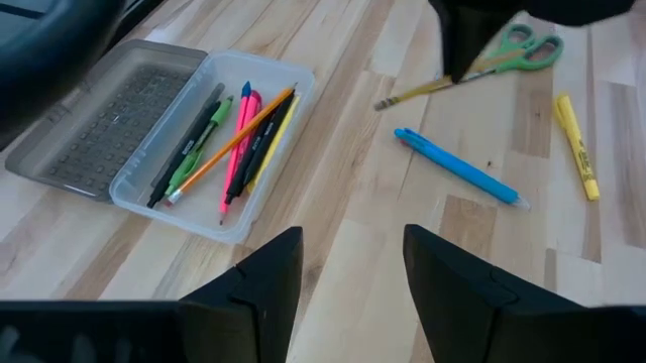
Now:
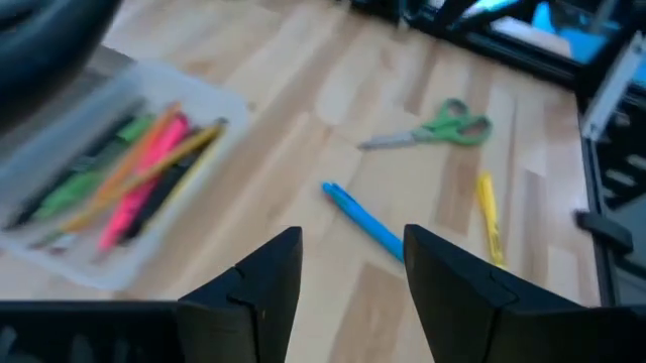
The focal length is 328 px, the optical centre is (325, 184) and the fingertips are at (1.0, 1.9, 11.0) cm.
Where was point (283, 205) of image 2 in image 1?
[362, 154]
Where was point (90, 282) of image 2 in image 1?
[217, 239]
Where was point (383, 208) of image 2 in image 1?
[457, 143]
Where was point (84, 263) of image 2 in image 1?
[210, 224]
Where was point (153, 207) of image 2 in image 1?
[252, 172]
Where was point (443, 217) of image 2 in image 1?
[519, 144]
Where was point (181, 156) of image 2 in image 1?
[264, 127]
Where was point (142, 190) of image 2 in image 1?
[239, 160]
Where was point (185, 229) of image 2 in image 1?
[280, 188]
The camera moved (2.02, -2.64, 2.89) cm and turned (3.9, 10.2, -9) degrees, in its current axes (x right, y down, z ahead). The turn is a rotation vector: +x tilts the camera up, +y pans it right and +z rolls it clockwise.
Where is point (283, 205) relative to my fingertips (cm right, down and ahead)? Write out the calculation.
Match in image 1: (362, 154)
Lens distortion: small
Without the rotation = (362, 154) rotated by (-3.9, -10.2, 9) degrees = (306, 178)
Disparity in y = 178 - 205 = -27 px
Pixels from centre = 178 - 184 = -6 px
Depth = (focal length * move down - pixels from centre * move ahead) / disparity = (328 * (-2.64) - (-6) * 2.89) / (-27) = (-865.92 - (-17.34)) / (-27) = -848.58 / (-27) = 31.4 cm
Right of the camera = (x - centre x) * depth / focal length = (283 - 325) * 31.4 / 328 = -4.0 cm
Down from the camera = (y - centre y) * depth / focal length = (205 - 184) * 31.4 / 328 = 2.0 cm
Offset = (right, down, depth) - fingertips = (-4.0, 2.0, 31.4) - (1.0, 1.9, 11.0) = (-5.0, 0.1, 20.4) cm
Between the fingers? no
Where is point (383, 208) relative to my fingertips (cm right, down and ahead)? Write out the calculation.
Match in image 1: (457, 143)
Lens distortion: small
Without the rotation = (457, 143) rotated by (-3.9, -10.2, 9) degrees = (396, 183)
Disparity in y = 183 - 208 = -25 px
Pixels from centre = 183 - 184 = -1 px
Depth = (focal length * move down - pixels from centre * move ahead) / disparity = (328 * (-2.64) - (-1) * 2.89) / (-25) = (-865.92 - (-2.89)) / (-25) = -863.03 / (-25) = 34.5 cm
Right of the camera = (x - centre x) * depth / focal length = (383 - 325) * 34.5 / 328 = 6.1 cm
Down from the camera = (y - centre y) * depth / focal length = (208 - 184) * 34.5 / 328 = 2.5 cm
Offset = (right, down, depth) - fingertips = (6.1, 2.5, 34.5) - (1.0, 1.9, 11.0) = (5.1, 0.6, 23.5) cm
Between the fingers? no
